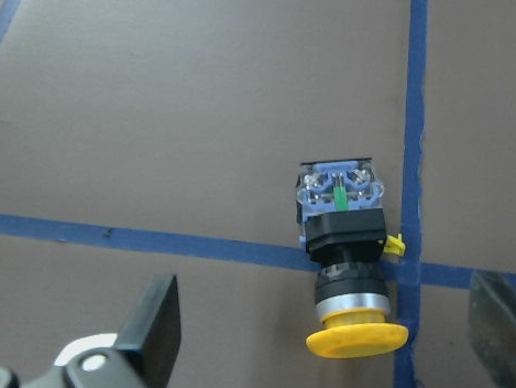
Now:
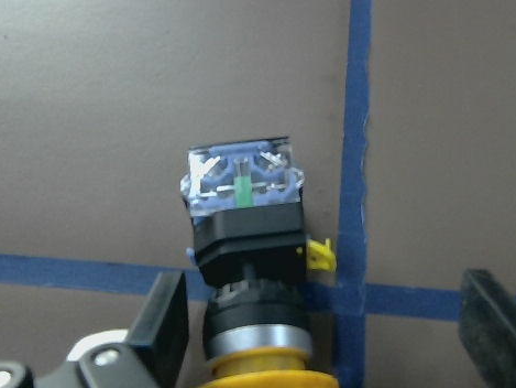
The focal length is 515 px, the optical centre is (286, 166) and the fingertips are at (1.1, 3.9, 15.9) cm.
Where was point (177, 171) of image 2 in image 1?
[280, 172]
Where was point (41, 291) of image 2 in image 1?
[188, 259]
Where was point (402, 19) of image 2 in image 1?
[451, 47]
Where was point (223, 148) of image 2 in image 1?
[325, 165]
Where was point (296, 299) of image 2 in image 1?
[379, 275]
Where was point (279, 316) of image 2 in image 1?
[370, 288]
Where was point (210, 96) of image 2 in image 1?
[300, 111]
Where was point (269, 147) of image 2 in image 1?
[357, 165]
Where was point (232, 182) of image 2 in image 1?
[332, 191]
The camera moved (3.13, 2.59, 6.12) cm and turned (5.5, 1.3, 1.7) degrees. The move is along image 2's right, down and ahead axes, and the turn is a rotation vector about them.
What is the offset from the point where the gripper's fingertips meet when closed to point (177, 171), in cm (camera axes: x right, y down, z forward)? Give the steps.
Match in image 1: (280, 172)
Lens distortion: small
With the camera's turn undone = (280, 172) rotated by (-5.5, -1.3, -1.7) degrees = (269, 222)
Disparity in x = 269 - 177 = 92 px
Pixels from centre = 269 - 286 = -17 px
Depth = (focal length × move right - pixels from centre × move ahead) / disparity = (515 × 3.13 - (-17) × 6.12) / 92 = (1611.95 - (-104.04)) / 92 = 1715.99 / 92 = 18.7 cm
Right of the camera = (x - centre x) × depth / focal length = (177 - 286) × 18.7 / 515 = -4.0 cm
Down from the camera = (y - centre y) × depth / focal length = (171 - 166) × 18.7 / 515 = 0.2 cm
Offset = (right, down, depth) - fingertips = (-4.0, 0.2, 18.7) - (1.1, 3.9, 15.9) = (-5.1, -3.7, 2.8) cm
If I closed now, would that point be between the fingertips? no
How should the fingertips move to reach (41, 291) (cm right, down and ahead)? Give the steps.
Match in image 1: (188, 259)
Lens distortion: small
With the camera's turn undone = (188, 259) rotated by (-5.5, -1.3, -1.7) degrees = (177, 315)
Disparity in x = 177 - 41 = 136 px
Pixels from centre = 177 - 286 = -109 px
Depth = (focal length × move right - pixels from centre × move ahead) / disparity = (515 × 3.13 - (-109) × 6.12) / 136 = (1611.95 - (-667.08)) / 136 = 2279.03 / 136 = 16.8 cm
Right of the camera = (x - centre x) × depth / focal length = (41 - 286) × 16.8 / 515 = -8.0 cm
Down from the camera = (y - centre y) × depth / focal length = (291 - 166) × 16.8 / 515 = 4.1 cm
Offset = (right, down, depth) - fingertips = (-8.0, 4.1, 16.8) - (1.1, 3.9, 15.9) = (-9.1, 0.2, 0.9) cm
If I closed now, would that point be between the fingertips? no
